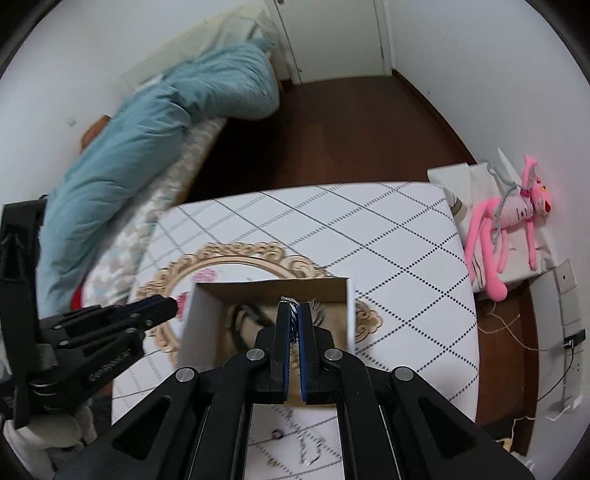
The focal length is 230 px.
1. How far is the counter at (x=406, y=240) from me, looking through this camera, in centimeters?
28.1 cm
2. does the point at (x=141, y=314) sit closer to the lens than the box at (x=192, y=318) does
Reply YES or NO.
YES
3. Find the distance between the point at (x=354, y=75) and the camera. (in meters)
1.560 m
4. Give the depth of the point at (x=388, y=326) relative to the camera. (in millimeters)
236 mm
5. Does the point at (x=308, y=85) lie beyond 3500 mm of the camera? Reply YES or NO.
NO
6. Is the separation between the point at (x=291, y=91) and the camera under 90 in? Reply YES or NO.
YES
